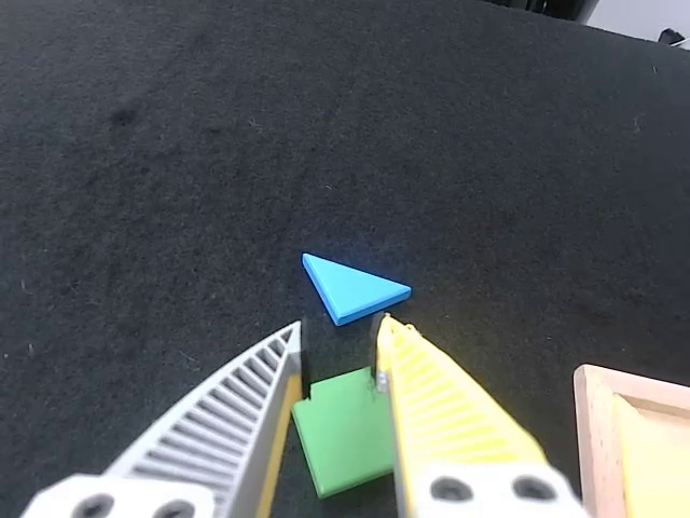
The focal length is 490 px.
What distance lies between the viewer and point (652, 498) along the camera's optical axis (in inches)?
5.57

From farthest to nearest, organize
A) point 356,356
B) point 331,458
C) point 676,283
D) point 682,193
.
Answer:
point 682,193 > point 676,283 > point 356,356 > point 331,458

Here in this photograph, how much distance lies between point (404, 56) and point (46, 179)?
187 millimetres

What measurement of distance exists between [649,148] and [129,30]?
0.27 metres

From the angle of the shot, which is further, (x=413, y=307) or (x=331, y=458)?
(x=413, y=307)

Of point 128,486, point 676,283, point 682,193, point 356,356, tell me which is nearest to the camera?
point 128,486

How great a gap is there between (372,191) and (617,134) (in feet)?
0.44

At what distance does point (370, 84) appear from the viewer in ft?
0.83

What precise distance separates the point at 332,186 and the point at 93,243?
96mm

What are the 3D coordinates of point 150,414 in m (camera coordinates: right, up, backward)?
(-0.055, -0.049, -0.149)

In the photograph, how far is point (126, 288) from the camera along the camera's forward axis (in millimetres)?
172

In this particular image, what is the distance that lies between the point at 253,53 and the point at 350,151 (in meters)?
0.09

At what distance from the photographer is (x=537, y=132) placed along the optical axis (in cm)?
24.2

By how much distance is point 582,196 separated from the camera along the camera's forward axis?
0.719 feet

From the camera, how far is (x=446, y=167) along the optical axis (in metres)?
0.22

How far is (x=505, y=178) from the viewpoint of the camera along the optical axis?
8.72 inches

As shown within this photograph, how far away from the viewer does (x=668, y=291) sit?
0.637 feet

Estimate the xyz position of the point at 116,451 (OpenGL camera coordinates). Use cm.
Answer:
(-6.3, -5.7, -14.2)

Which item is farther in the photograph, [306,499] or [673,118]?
[673,118]

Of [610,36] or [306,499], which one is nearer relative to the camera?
[306,499]

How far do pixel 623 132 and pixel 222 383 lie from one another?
0.24 metres

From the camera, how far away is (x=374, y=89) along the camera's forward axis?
9.87 inches

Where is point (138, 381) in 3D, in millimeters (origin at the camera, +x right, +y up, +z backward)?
(-61, -40, -155)
